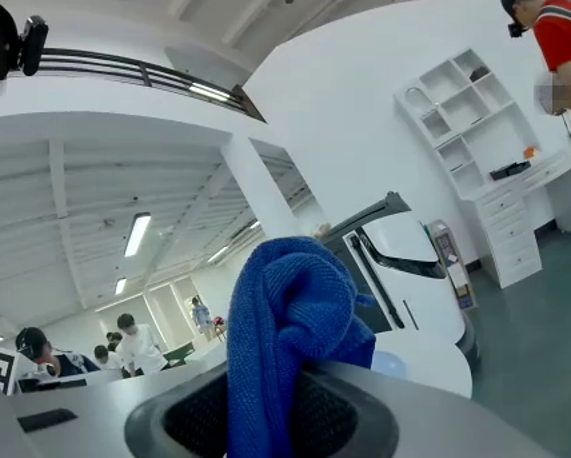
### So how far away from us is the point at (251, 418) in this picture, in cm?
6.0 centimetres

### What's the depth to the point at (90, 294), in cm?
323.2 centimetres

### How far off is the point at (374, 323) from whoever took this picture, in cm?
95.4 centimetres

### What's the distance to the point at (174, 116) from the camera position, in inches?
54.2 inches

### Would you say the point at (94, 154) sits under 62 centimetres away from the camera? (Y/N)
N

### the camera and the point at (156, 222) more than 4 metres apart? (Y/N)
N

